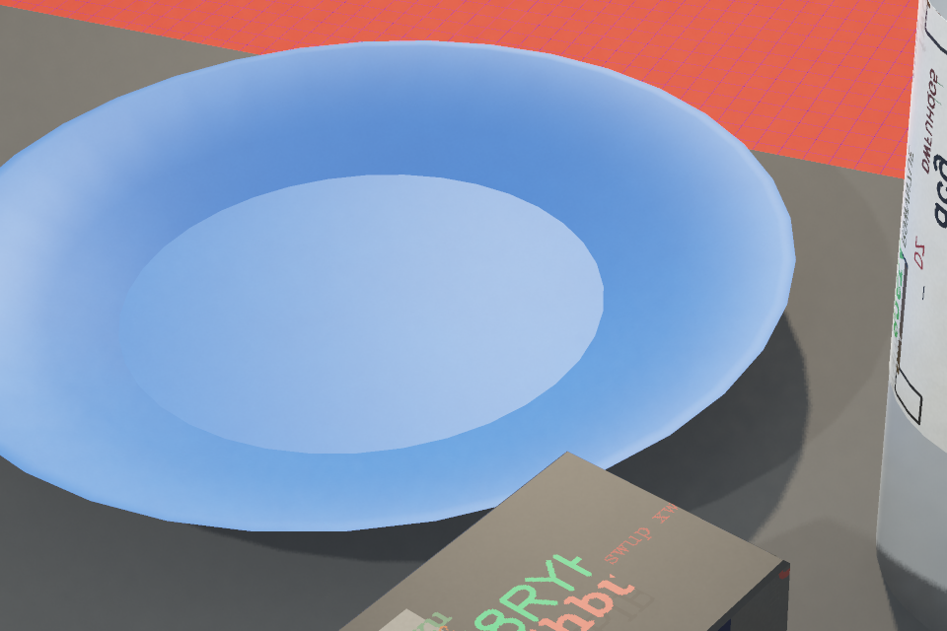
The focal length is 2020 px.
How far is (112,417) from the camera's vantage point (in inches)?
15.91

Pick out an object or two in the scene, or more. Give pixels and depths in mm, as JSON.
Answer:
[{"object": "plate", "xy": [374, 283], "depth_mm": 448}]

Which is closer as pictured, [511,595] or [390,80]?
[511,595]

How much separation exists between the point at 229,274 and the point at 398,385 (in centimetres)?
5.9

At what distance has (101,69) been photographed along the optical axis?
1.792 ft

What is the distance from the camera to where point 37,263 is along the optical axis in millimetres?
447

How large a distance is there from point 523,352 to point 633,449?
58mm

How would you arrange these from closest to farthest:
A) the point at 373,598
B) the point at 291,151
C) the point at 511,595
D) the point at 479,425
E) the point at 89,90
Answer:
the point at 511,595 < the point at 373,598 < the point at 479,425 < the point at 291,151 < the point at 89,90

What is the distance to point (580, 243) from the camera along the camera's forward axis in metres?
0.457

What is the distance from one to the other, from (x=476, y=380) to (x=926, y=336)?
11.5cm

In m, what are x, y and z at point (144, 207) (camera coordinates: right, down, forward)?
(-0.077, -0.025, 0.471)

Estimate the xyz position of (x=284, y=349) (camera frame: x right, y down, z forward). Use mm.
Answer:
(-40, 7, 429)

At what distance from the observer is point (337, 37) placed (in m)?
2.364

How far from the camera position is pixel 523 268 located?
449 millimetres

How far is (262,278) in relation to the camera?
1.482ft

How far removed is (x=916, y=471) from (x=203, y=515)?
126 mm

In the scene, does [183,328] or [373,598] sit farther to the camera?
[183,328]

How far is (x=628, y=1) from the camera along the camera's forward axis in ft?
7.876
